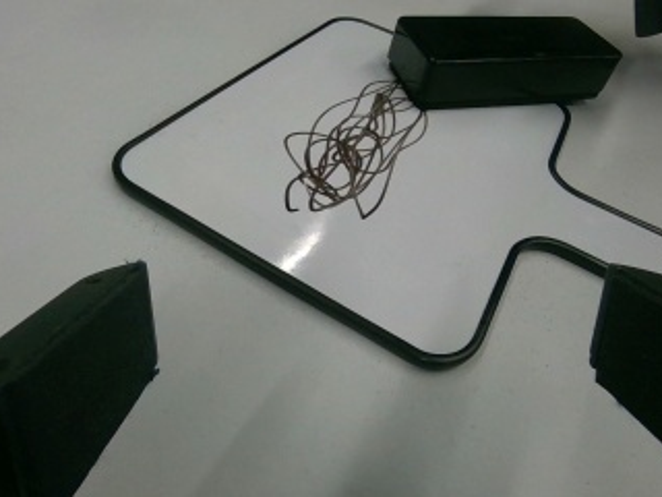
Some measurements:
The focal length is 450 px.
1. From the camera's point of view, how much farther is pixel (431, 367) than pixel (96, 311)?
8.1 centimetres
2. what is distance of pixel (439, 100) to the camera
23.6 centimetres
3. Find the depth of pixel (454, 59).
22.1 centimetres
